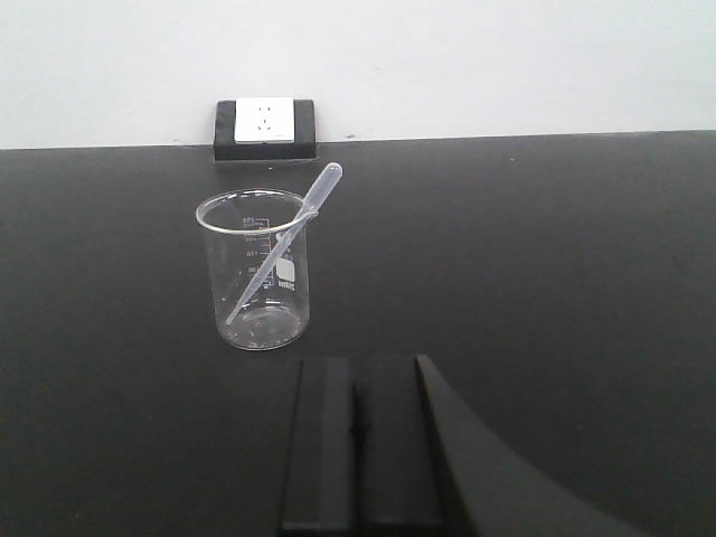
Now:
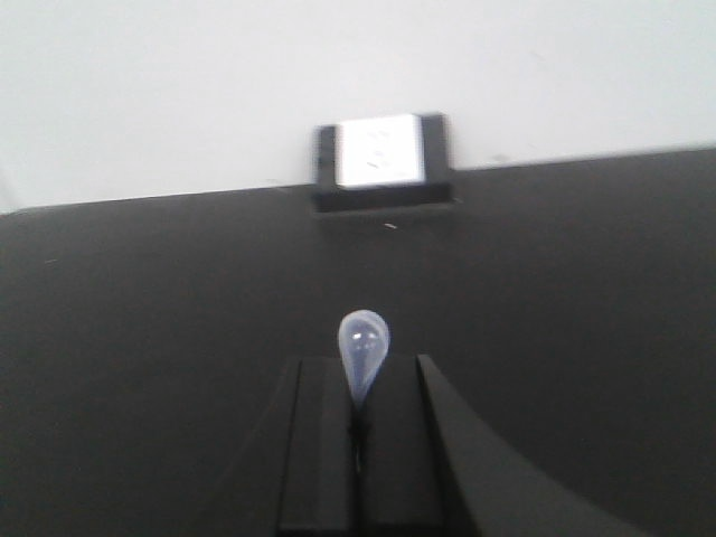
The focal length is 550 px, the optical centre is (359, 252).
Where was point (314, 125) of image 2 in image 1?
[216, 99]
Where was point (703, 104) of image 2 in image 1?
[477, 108]
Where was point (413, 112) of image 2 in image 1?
[289, 96]
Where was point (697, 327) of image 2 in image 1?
[442, 211]
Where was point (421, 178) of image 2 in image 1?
[294, 139]
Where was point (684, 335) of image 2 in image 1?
[434, 214]
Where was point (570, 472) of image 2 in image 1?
[362, 259]
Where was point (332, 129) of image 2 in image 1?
[230, 102]
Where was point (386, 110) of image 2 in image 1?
[270, 93]
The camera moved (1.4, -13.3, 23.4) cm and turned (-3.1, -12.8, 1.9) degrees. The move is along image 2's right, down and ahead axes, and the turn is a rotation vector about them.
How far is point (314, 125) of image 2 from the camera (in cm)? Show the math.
Match in image 1: (216, 99)
Lens distortion: small
Corrected for the turn = (216, 99) rotated by (3.1, 12.8, -1.9) degrees = (335, 75)
Parallax in y = 75 - 125 = -50 px
Pixels from centre = 75 - 252 = -177 px
Depth = (focal length * move down - pixels from centre * move ahead) / parallax = (550 * (-13.3) - (-177) * 23.4) / (-50) = (-7315 - (-4141.8)) / (-50) = -3173.2 / (-50) = 63.5 cm
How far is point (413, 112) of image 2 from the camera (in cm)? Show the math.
Match in image 1: (289, 96)
Lens distortion: small
Corrected for the turn = (289, 96) rotated by (3.1, 12.8, -1.9) degrees = (407, 64)
Parallax in y = 64 - 112 = -48 px
Pixels from centre = 64 - 252 = -188 px
Depth = (focal length * move down - pixels from centre * move ahead) / parallax = (550 * (-13.3) - (-188) * 23.4) / (-48) = (-7315 - (-4399.2)) / (-48) = -2915.8 / (-48) = 60.7 cm
